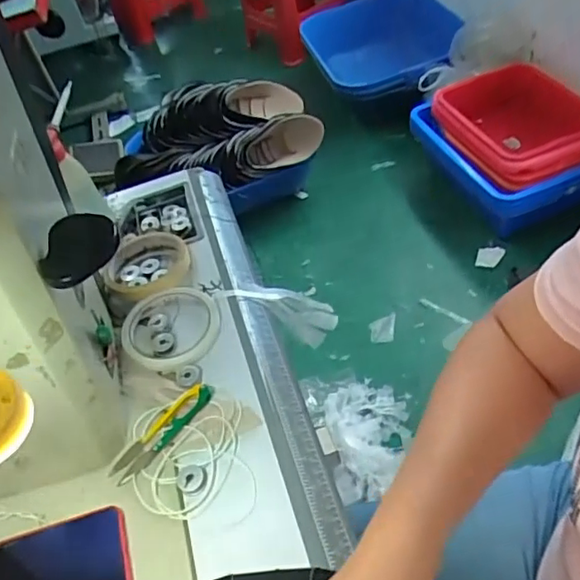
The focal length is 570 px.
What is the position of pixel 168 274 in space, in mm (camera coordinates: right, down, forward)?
(-128, -16, 601)

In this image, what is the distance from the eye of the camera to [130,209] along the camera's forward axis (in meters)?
0.70

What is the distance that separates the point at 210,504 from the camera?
438mm

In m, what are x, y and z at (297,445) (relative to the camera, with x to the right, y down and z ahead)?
(0.006, 0.129, 0.473)

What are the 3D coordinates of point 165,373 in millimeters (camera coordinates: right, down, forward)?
(-115, 78, 529)

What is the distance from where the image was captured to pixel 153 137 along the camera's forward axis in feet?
5.53

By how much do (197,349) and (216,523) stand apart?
166mm

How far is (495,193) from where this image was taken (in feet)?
4.40

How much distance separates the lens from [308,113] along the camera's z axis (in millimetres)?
1639

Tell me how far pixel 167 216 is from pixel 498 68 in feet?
3.95

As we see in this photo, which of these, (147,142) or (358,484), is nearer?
(358,484)

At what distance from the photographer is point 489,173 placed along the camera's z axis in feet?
4.54

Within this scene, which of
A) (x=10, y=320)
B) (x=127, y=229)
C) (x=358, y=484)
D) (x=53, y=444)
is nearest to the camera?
(x=10, y=320)

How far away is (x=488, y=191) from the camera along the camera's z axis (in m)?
1.35

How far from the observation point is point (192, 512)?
17.12 inches

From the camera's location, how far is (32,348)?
1.170 ft

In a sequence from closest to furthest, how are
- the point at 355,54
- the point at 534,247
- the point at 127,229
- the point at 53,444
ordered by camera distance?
the point at 53,444
the point at 127,229
the point at 534,247
the point at 355,54

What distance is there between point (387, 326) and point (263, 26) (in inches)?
74.59

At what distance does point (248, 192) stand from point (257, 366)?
115.1 cm

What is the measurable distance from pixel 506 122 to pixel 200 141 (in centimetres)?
88.0

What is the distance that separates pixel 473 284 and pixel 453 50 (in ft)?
2.02

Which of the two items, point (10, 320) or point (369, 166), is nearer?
point (10, 320)

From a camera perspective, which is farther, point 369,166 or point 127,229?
point 369,166
